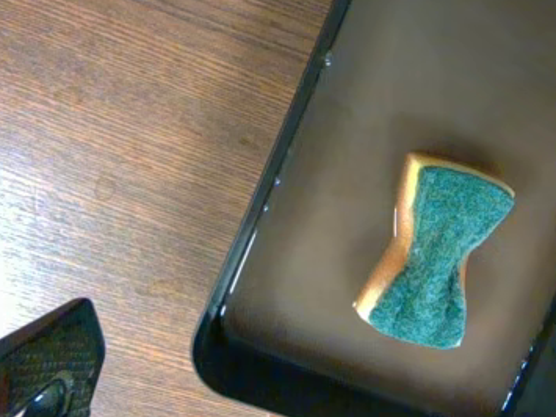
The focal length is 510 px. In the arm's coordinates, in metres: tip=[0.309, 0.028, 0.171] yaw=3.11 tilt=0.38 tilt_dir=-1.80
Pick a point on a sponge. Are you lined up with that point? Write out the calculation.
Sponge: pixel (453, 199)
Where the gripper would land: (326, 180)
Gap right in the picture ≈ 0.062 m
Gap up in the picture ≈ -0.006 m
Picture right, in the arm's axes = (cos(yaw), sin(yaw)) = (cos(3.11), sin(3.11)) = (-1.000, 0.032)
Picture up, in the arm's axes = (-sin(yaw), cos(yaw)) = (-0.032, -1.000)
Move = gap right × picture right + gap up × picture up = 0.062 × (-1.000, 0.032) + (-0.006) × (-0.032, -1.000) = (-0.062, 0.008) m
New position = tip + move = (0.309, 0.028) + (-0.062, 0.008) = (0.247, 0.036) m
Length of the move = √((-0.062)² + 0.008²) = 0.063 m
Lined up (within 0.02 m)? 0.063 ≥ 0.02, so no
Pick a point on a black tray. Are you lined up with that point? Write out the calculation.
Black tray: pixel (248, 375)
Where the gripper would land: (326, 180)
Gap right in the picture ≈ -0.040 m
Gap up in the picture ≈ -0.099 m
Picture right, in the arm's axes = (cos(yaw), sin(yaw)) = (cos(3.11), sin(3.11)) = (-1.000, 0.032)
Picture up, in the arm's axes = (-sin(yaw), cos(yaw)) = (-0.032, -1.000)
Move = gap right × picture right + gap up × picture up = -0.040 × (-1.000, 0.032) + (-0.099) × (-0.032, -1.000) = (0.043, 0.098) m
New position = tip + move = (0.309, 0.028) + (0.043, 0.098) = (0.352, 0.126) m
Length of the move = √(0.043² + 0.098²) = 0.107 m
Lined up (within 0.02 m)? 0.107 ≥ 0.02, so no
